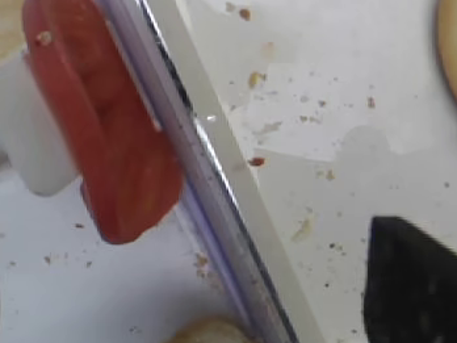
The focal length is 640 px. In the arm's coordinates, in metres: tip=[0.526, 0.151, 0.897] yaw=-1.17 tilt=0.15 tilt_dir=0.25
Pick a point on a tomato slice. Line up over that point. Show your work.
Tomato slice: at (128, 163)
Spot straight below the gripper: (170, 132)
Error right in the image ≈ -0.014 m
Error up in the image ≈ -0.004 m
Image right, in the arm's axes = (cos(yaw), sin(yaw)) = (cos(-1.17), sin(-1.17)) = (0.390, -0.921)
Image up, in the arm's axes = (-sin(yaw), cos(yaw)) = (0.921, 0.390)
Move = error right × image right + error up × image up = -0.014 × (0.390, -0.921) + (-0.004) × (0.921, 0.390) = (-0.009, 0.011) m
Target = tip + move = (0.526, 0.151) + (-0.009, 0.011) = (0.517, 0.162) m
Distance to move = √((-0.009)² + 0.011²) = 0.014 m
Lined up to begin with (within 0.02 m)? 0.014 < 0.02, so yes
